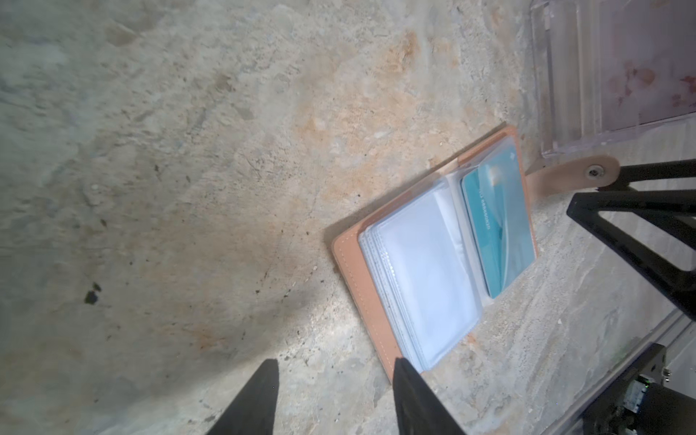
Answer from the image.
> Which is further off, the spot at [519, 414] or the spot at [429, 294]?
Between the spot at [519, 414] and the spot at [429, 294], the more distant from the lens is the spot at [519, 414].
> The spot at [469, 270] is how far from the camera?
The depth of the spot at [469, 270] is 16.5cm.
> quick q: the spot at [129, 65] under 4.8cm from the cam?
no
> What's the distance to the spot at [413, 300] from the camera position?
The distance between the lens and the spot at [413, 300] is 14.7cm.
